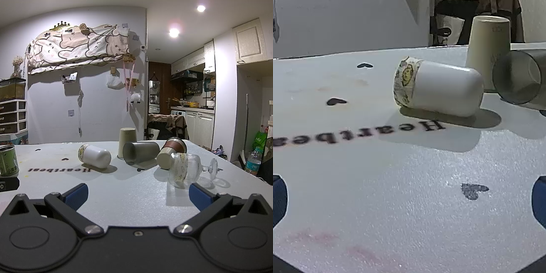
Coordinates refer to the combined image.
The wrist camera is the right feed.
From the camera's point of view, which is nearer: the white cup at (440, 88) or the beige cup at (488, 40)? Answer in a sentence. The nearer to the camera, of the white cup at (440, 88) and the beige cup at (488, 40), is the white cup.
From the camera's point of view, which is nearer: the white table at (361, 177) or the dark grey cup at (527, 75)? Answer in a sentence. The nearer to the camera, of the white table at (361, 177) and the dark grey cup at (527, 75), is the white table.
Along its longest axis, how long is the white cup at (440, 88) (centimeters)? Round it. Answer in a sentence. The overall length of the white cup at (440, 88) works out to 11 centimeters.
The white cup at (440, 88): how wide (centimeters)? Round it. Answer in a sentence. Measured across, the white cup at (440, 88) comes to 6 centimeters.
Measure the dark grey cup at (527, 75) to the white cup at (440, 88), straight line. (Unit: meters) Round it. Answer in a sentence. distance from the dark grey cup at (527, 75) to the white cup at (440, 88) is roughly 0.14 meters
